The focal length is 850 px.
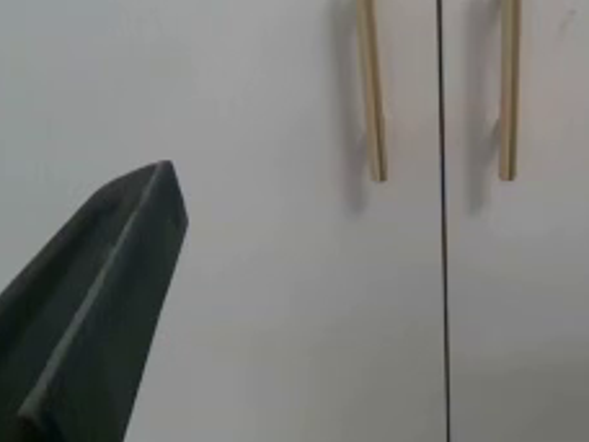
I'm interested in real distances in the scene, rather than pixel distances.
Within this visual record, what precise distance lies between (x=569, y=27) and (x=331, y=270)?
0.217m

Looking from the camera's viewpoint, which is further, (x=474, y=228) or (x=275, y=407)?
(x=275, y=407)

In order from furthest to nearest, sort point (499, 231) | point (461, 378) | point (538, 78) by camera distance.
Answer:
point (461, 378)
point (499, 231)
point (538, 78)

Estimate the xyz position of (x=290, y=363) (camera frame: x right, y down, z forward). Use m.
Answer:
(0.000, 0.100, 0.610)

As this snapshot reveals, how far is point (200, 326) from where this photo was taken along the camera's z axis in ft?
1.958

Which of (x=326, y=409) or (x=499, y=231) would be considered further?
(x=326, y=409)

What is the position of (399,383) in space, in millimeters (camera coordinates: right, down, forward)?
(77, 118, 613)

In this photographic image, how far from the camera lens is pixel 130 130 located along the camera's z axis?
0.504m

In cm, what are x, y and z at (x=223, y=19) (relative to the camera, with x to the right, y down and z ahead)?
(-3.5, -10.5, 45.3)

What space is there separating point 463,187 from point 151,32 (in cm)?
19.5

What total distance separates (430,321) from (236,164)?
0.173 metres

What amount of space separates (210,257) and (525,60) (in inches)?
9.26

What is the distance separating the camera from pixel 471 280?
0.545 m

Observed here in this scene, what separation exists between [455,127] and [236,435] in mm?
321

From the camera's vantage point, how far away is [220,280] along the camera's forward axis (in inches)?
22.39

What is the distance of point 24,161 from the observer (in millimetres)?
527

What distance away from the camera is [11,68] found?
489 millimetres

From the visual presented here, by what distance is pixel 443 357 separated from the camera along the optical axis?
0.593 meters

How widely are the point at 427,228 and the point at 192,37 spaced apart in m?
0.179

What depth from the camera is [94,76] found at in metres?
0.485

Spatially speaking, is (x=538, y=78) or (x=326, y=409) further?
(x=326, y=409)

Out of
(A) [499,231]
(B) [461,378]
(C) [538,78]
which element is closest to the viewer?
(C) [538,78]

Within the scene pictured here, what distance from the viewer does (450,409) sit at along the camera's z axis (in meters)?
0.627
